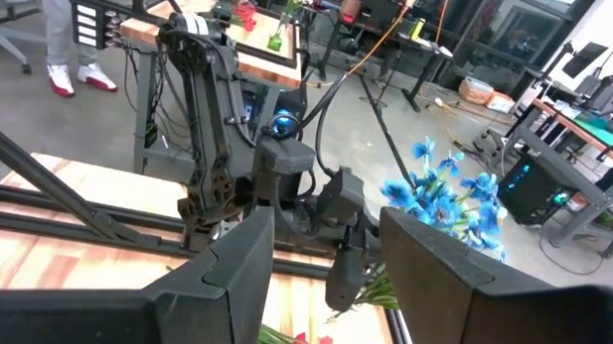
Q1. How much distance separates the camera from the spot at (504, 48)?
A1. It's about 491 cm away.

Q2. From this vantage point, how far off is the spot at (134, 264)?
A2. I'd say 53 cm.

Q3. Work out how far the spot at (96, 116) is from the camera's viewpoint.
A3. Approximately 206 cm.

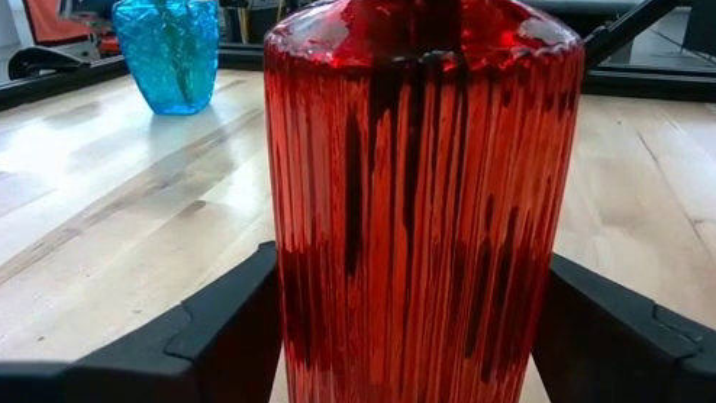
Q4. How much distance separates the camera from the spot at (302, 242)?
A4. It's about 8 cm away.

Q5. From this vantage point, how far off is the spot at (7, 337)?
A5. I'd say 17 cm.

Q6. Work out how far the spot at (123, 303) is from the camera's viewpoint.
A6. Approximately 19 cm.

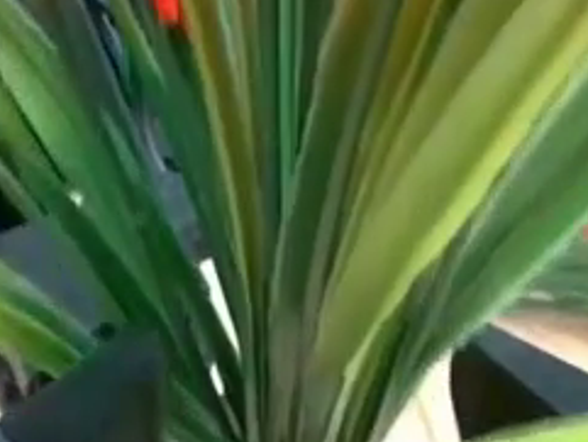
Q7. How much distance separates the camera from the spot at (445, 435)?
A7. It's about 33 cm away.

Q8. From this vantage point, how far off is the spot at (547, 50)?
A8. I'd say 7 cm.

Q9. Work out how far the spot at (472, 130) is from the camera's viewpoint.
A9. Approximately 8 cm.

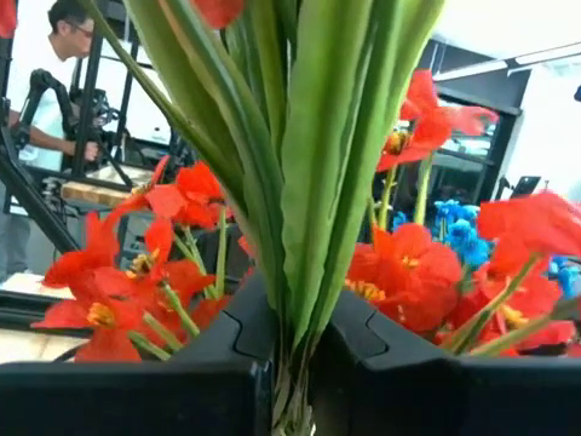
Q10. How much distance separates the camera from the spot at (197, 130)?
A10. It's about 8 cm away.

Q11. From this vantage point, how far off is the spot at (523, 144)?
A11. I'd say 547 cm.

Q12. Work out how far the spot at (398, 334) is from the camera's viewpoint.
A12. Approximately 7 cm.

